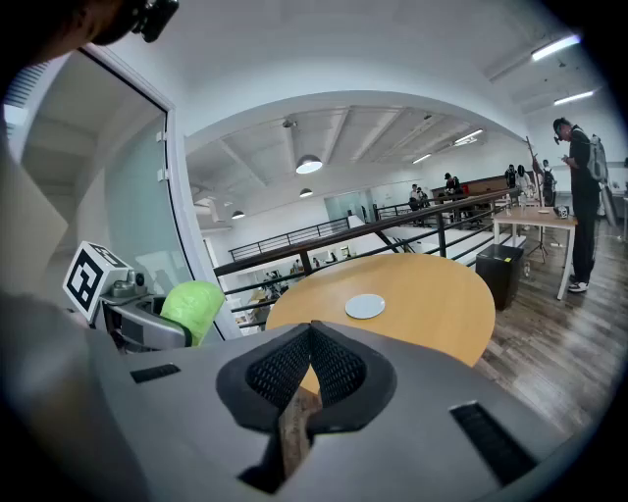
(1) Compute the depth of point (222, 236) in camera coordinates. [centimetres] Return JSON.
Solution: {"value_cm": 615.5}
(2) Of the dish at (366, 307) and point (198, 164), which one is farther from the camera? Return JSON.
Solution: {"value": "point (198, 164)"}
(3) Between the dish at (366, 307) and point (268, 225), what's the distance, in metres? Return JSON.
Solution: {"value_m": 6.224}
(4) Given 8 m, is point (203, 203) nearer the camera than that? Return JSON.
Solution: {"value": true}
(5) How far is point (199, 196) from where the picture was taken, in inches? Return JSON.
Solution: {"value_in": 134.8}
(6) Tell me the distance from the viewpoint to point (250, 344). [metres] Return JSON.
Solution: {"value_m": 0.068}
